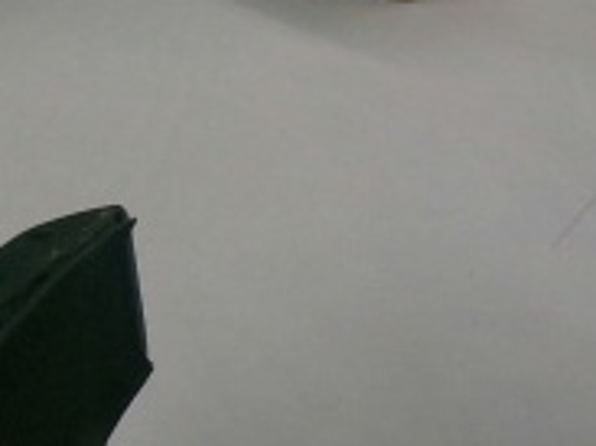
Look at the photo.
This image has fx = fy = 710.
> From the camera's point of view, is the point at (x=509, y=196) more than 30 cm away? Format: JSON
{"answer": false}
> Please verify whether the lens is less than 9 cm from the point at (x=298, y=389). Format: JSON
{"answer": false}
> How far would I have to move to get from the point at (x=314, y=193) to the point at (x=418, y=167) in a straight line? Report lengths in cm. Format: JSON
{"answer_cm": 2.9}
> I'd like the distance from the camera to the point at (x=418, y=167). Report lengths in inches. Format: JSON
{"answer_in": 7.5}
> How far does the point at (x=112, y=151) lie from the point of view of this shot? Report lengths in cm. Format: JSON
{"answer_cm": 22.0}
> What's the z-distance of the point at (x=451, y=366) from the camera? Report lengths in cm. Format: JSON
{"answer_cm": 14.4}
